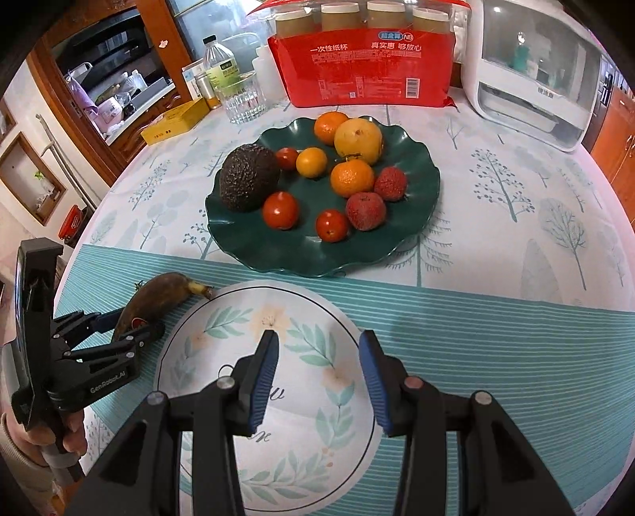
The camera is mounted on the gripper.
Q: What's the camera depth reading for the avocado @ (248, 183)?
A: 0.211 m
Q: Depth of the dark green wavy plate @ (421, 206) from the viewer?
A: 0.190 m
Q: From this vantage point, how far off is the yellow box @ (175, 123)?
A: 0.412 m
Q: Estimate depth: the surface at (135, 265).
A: 0.255 m
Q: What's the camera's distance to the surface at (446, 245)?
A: 0.194 m
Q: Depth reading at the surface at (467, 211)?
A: 0.205 m
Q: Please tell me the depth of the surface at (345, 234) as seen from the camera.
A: 0.195 m
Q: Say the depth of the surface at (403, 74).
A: 0.264 m
